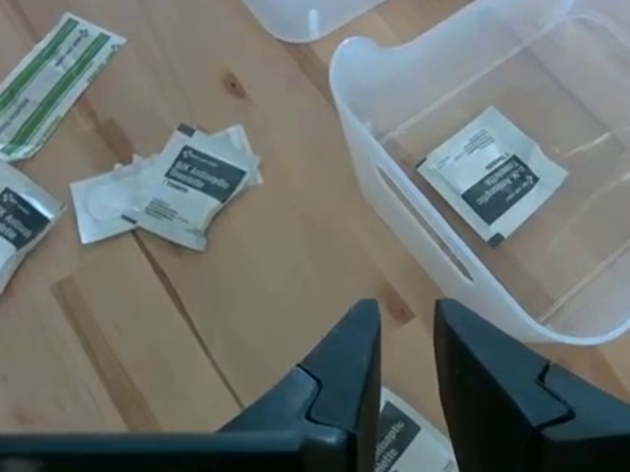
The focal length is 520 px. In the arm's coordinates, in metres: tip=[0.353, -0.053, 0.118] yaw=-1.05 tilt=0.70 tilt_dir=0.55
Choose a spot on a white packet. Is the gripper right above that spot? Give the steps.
White packet: at (3, 219)
Where the gripper would land: (400, 378)
Error right in the image ≈ -0.192 m
Error up in the image ≈ 0.072 m
Image right, in the arm's axes = (cos(yaw), sin(yaw)) = (cos(-1.05), sin(-1.05)) = (0.498, -0.867)
Image up, in the arm's axes = (-sin(yaw), cos(yaw)) = (0.867, 0.498)
Move = error right * image right + error up * image up = -0.192 * (0.498, -0.867) + 0.072 * (0.867, 0.498) = (-0.033, 0.202) m
New position = tip + move = (0.353, -0.053) + (-0.033, 0.202) = (0.320, 0.149) m
Length of the move = sqrt((-0.033)^2 + 0.202^2) = 0.205 m
Lined up (within 0.02 m)? 0.205 >= 0.02, so no
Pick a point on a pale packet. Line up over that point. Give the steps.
Pale packet: at (204, 170)
Where the gripper would land: (400, 378)
Error right in the image ≈ -0.096 m
Error up in the image ≈ 0.099 m
Image right, in the arm's axes = (cos(yaw), sin(yaw)) = (cos(-1.05), sin(-1.05)) = (0.498, -0.867)
Image up, in the arm's axes = (-sin(yaw), cos(yaw)) = (0.867, 0.498)
Move = error right * image right + error up * image up = -0.096 * (0.498, -0.867) + 0.099 * (0.867, 0.498) = (0.038, 0.133) m
New position = tip + move = (0.353, -0.053) + (0.038, 0.133) = (0.391, 0.080) m
Length of the move = sqrt(0.038^2 + 0.133^2) = 0.138 m
Lined up to begin with (within 0.02 m)? 0.138 >= 0.02, so no
